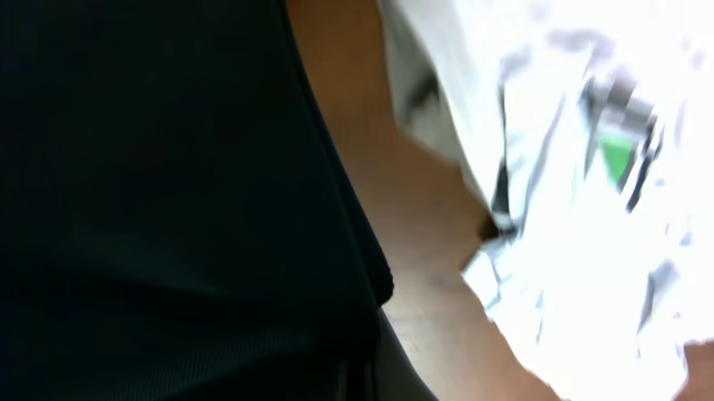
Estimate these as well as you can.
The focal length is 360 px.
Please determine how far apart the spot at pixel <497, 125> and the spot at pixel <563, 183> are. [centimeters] about 7 centimetres
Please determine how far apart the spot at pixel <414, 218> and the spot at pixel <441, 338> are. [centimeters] about 13 centimetres
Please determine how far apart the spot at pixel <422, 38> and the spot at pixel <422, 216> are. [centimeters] about 16 centimetres
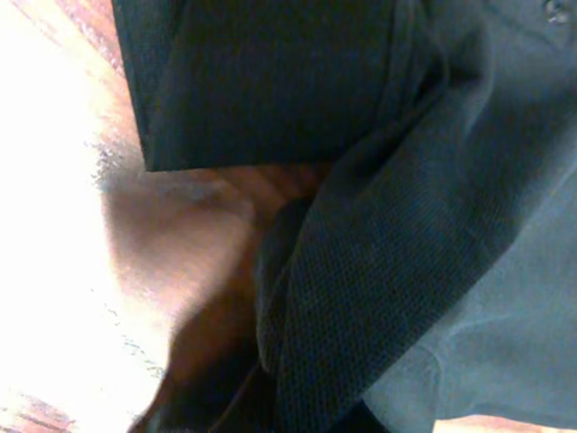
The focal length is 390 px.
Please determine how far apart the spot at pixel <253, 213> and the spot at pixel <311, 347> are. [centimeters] about 6 centimetres
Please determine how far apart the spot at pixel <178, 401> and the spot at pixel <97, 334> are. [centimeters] about 4 centimetres
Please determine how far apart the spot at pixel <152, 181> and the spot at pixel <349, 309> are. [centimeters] about 7 centimetres
